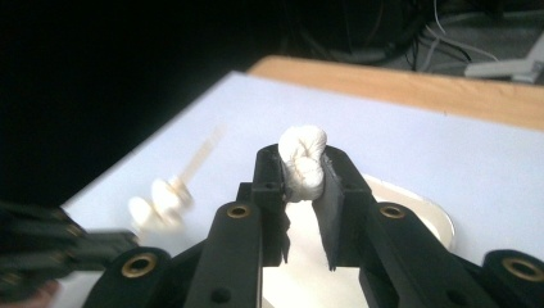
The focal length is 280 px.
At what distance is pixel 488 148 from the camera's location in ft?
0.871

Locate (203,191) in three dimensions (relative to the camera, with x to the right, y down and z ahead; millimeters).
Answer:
(-87, 49, 356)

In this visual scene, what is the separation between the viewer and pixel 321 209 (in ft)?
0.307

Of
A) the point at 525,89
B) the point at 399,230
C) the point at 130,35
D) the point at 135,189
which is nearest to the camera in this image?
the point at 399,230

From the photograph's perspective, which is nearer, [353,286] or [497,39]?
[353,286]

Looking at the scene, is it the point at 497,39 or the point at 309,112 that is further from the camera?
the point at 497,39

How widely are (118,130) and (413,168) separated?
797 millimetres

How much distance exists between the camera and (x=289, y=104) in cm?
42.8

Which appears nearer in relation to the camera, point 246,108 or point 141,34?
point 246,108

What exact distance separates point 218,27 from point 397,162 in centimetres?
94.8

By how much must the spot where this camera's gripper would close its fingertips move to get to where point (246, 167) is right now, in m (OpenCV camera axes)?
(-0.041, 0.011, 0.248)

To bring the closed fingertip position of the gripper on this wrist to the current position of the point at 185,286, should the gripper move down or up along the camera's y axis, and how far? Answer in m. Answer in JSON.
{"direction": "down", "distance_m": 0.023}

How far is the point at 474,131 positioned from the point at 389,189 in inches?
4.67

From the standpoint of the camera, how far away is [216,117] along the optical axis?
1.557 ft

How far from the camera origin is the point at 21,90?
2.133 feet

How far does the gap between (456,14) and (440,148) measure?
5.766ft

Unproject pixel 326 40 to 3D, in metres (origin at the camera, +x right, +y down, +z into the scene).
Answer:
(0.284, -0.587, 1.441)

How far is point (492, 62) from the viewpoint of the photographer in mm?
1235

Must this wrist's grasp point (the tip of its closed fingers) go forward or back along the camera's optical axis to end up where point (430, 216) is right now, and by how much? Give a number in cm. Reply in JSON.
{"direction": "forward", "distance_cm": 11.6}

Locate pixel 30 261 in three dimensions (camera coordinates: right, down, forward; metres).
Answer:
(-0.157, 0.070, 0.181)

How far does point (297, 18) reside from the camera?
4.521 ft

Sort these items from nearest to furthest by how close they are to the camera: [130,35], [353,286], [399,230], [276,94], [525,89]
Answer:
[399,230]
[353,286]
[525,89]
[276,94]
[130,35]

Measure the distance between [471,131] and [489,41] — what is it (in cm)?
146.0

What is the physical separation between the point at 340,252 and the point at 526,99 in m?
0.369

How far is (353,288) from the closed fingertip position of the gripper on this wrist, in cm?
15.6

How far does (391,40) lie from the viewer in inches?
55.49

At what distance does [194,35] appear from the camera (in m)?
0.963
